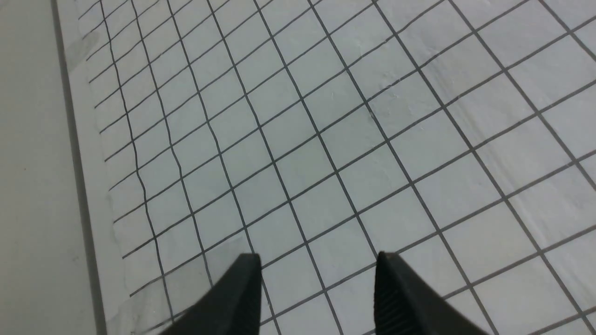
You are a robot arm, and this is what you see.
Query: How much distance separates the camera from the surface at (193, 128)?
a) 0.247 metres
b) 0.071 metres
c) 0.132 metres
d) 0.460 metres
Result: d
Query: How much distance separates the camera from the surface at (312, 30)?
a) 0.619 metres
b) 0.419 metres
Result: b
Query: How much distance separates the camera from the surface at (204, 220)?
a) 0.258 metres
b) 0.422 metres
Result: b
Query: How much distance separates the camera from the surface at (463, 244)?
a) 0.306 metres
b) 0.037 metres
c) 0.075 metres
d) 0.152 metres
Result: a
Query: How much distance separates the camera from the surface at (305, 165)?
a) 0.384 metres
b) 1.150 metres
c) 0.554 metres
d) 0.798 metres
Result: a
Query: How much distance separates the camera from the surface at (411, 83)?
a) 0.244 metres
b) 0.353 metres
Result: b
